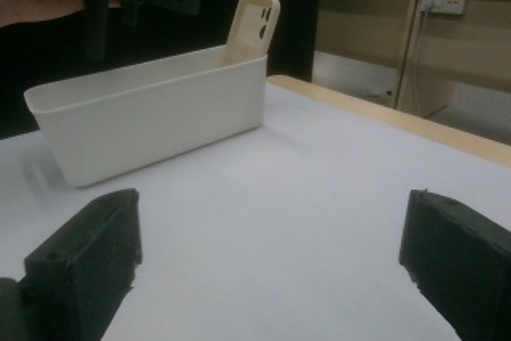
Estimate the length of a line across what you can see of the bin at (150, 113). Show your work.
Physical span: about 27.2 cm
Opposite edges: (51, 148), (265, 54)
Span in pixels = sqrt((265 - 51)^2 + (148 - 54)^2) = 234 px
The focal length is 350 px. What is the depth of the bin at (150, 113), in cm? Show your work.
Depth = focal length * physical span / span in pixels = 350 * 27.2 / 234 = 40.7 cm
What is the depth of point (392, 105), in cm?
181.6
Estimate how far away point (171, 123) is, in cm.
39.6
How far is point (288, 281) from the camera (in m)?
0.263
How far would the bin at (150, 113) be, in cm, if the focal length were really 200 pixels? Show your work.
Depth = focal length * physical span / span in pixels = 200 * 27.2 / 234 = 23.2 cm
